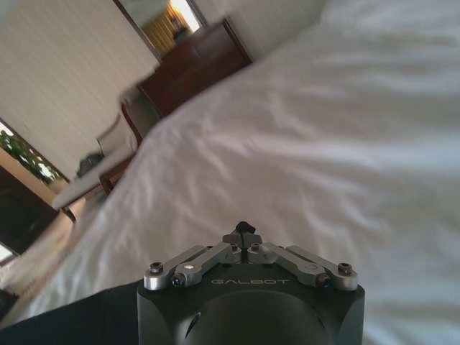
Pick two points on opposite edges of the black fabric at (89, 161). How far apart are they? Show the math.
True size: about 42.8 cm
Endpoints: (76, 172), (100, 153)
Apparent size = sqrt((100 - 76)^2 + (172 - 153)^2) = 31 px
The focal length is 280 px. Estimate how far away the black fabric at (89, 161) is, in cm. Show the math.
Depth = focal length * true size / apparent size = 280 * 42.8 / 31 = 386.6 cm
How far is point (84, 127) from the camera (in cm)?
381.6
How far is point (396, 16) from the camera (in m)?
0.66
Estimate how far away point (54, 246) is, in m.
3.39
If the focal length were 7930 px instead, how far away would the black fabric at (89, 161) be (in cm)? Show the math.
Depth = focal length * true size / apparent size = 7930 * 42.8 / 31 = 10948.5 cm
